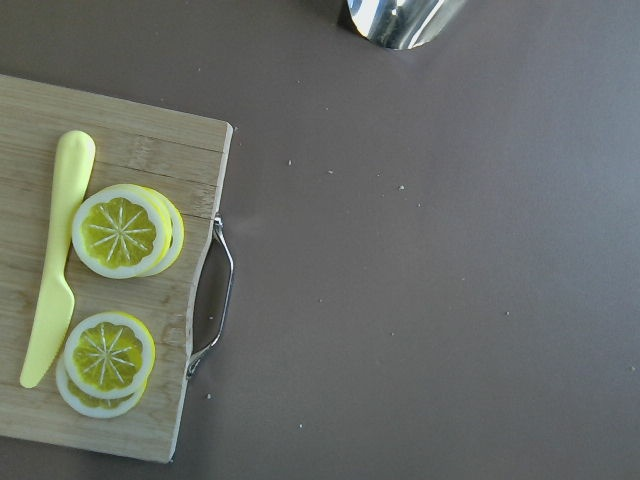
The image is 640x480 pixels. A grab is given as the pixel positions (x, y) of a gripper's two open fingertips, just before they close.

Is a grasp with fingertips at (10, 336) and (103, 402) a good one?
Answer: No

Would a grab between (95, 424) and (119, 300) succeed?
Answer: Yes

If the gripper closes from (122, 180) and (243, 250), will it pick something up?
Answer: No

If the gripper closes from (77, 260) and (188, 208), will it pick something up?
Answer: Yes

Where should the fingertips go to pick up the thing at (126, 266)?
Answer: [[113, 168], [149, 292]]

